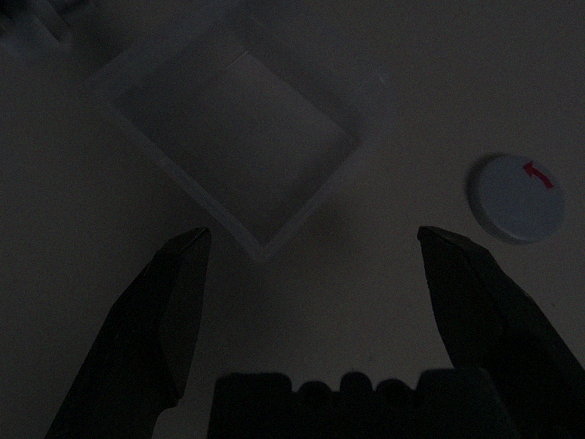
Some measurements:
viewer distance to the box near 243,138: 7.6 inches.
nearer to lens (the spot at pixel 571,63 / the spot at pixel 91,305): The spot at pixel 91,305.
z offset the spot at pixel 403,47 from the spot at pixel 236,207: 1.5 inches.
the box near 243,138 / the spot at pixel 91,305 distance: 4.4 inches.
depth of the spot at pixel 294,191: 7.4 inches.
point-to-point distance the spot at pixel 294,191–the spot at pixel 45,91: 5.9 inches.
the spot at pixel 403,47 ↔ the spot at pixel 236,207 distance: 5.7 inches.
